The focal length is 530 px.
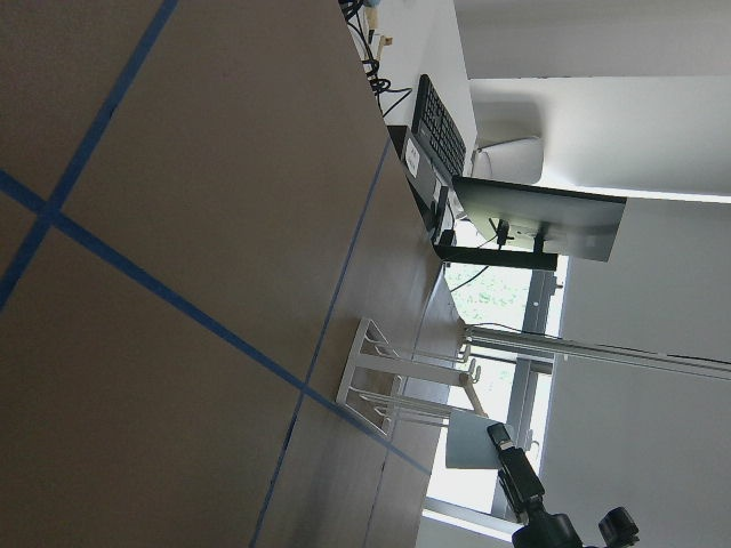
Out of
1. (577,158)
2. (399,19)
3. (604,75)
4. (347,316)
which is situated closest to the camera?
(347,316)

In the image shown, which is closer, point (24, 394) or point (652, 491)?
point (24, 394)

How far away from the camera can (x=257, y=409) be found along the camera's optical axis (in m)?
0.561

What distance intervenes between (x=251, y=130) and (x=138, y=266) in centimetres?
17.6

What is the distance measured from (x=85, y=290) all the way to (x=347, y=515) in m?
0.631

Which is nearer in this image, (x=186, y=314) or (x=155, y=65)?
(x=155, y=65)

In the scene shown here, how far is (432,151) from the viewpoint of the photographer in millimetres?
1282

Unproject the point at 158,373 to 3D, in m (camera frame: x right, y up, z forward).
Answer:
(-0.165, -0.077, 0.422)

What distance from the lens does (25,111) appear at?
0.986 feet

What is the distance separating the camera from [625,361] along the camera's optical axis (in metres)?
1.303

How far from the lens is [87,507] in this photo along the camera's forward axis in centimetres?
37.3

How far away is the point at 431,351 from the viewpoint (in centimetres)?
117.2

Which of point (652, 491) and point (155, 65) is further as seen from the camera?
point (652, 491)

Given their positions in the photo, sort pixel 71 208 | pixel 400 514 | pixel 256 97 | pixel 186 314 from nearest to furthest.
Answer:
pixel 71 208 → pixel 186 314 → pixel 256 97 → pixel 400 514

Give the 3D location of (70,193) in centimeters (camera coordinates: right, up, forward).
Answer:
(-18.6, 5.2, 33.3)

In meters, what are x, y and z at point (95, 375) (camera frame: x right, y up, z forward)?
(-0.187, -0.068, 0.367)

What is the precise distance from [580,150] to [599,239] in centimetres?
156.3

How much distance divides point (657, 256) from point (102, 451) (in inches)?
103.07

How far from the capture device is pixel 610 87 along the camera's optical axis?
2.142m

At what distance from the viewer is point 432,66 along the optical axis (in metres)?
1.258

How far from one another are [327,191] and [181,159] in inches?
9.78

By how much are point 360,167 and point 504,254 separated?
61.4 centimetres

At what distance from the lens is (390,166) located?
32.29 inches
